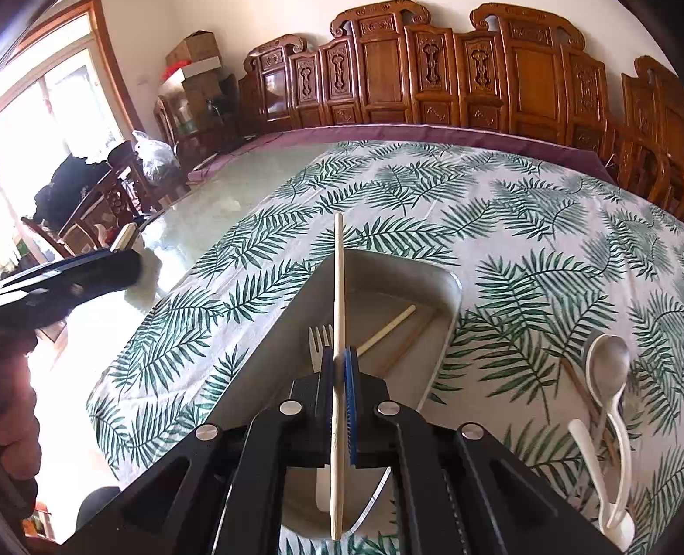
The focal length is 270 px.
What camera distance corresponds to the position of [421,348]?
21.5 centimetres

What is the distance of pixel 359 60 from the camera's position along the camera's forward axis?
1014 millimetres

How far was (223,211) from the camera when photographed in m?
0.509

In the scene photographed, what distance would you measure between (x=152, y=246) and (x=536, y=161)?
0.863 meters

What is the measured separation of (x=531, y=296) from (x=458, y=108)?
3.561ft

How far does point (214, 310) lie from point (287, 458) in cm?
28.2

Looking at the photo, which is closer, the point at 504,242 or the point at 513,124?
the point at 504,242

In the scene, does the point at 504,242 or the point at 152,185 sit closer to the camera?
the point at 504,242

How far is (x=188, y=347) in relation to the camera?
0.889 ft

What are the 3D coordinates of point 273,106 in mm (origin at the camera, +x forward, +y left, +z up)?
(1420, 428, 1093)

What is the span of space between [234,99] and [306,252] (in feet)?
6.047

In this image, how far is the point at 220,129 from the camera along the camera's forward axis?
1445 mm

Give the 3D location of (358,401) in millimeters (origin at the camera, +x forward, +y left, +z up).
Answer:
(84, -6, -42)

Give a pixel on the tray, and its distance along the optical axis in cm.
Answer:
[445, 296], 21.2 cm

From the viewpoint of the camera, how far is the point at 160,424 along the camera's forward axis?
20.2 centimetres

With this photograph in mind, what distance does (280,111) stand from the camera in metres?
1.419

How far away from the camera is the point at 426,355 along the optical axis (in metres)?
0.209

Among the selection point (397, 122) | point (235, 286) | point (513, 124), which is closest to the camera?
point (235, 286)
